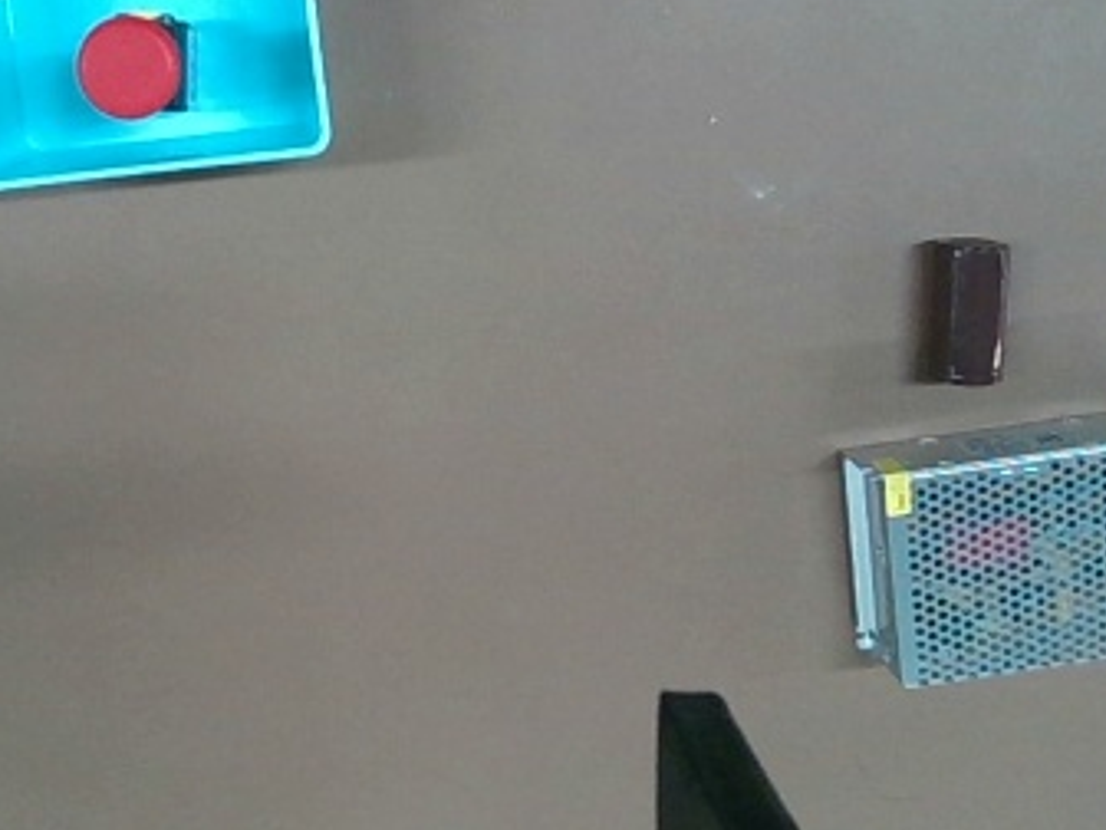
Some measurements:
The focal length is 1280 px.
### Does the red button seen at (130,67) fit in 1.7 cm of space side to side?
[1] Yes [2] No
[2] No

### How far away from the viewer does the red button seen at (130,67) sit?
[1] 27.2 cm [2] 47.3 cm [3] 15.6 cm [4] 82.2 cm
[2] 47.3 cm

